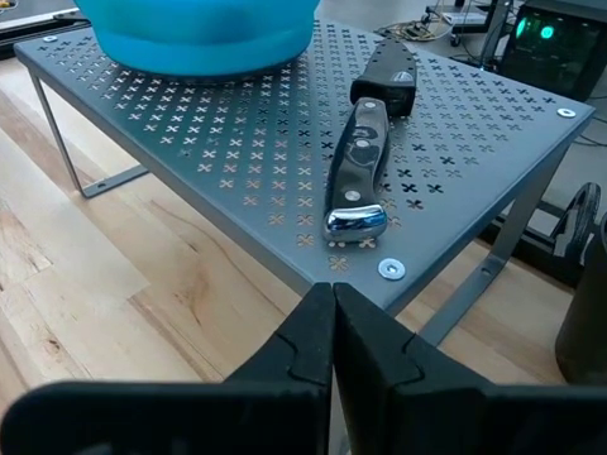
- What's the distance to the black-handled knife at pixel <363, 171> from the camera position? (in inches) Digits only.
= 6.5
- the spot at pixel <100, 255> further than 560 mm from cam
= no
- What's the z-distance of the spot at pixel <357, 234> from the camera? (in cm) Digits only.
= 14.9
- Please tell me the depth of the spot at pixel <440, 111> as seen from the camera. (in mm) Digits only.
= 232
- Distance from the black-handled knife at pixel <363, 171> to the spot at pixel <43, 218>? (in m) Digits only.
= 0.316
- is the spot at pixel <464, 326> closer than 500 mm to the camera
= yes
